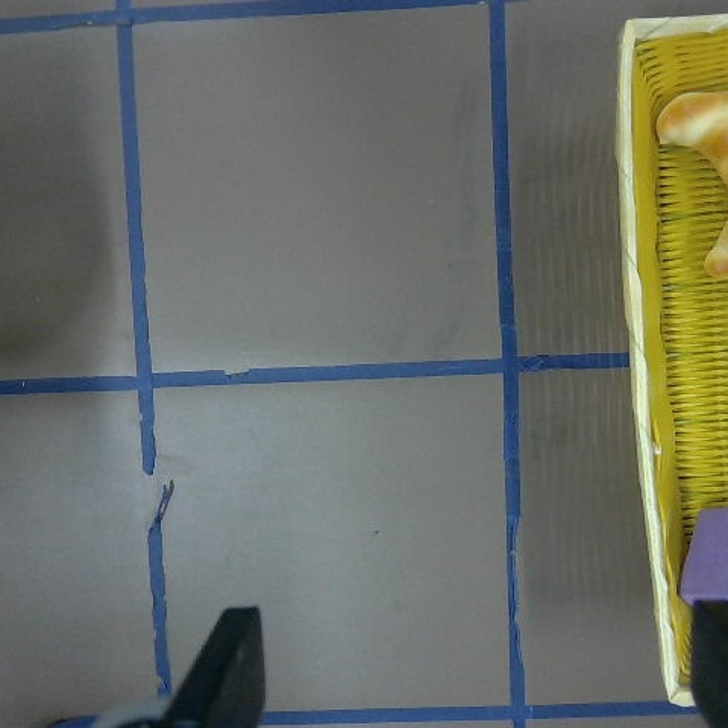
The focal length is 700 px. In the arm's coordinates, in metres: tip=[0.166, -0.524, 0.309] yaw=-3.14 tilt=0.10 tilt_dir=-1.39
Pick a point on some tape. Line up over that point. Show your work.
Tape: at (46, 385)
Where the gripper would land: (451, 452)
Error right in the image ≈ -0.273 m
Error up in the image ≈ 0.049 m
Image right, in the arm's axes = (cos(yaw), sin(yaw)) = (cos(-3.14), sin(-3.14)) = (-1.000, -0.002)
Image up, in the arm's axes = (-sin(yaw), cos(yaw)) = (0.002, -1.000)
Move = error right × image right + error up × image up = -0.273 × (-1.000, -0.002) + 0.049 × (0.002, -1.000) = (0.273, -0.048) m
Target = tip + move = (0.166, -0.524) + (0.273, -0.048) = (0.439, -0.572) m
Distance to move = √(0.273² + (-0.048)²) = 0.277 m
Already lined up (within 0.02 m)? 0.277 ≥ 0.02, so no
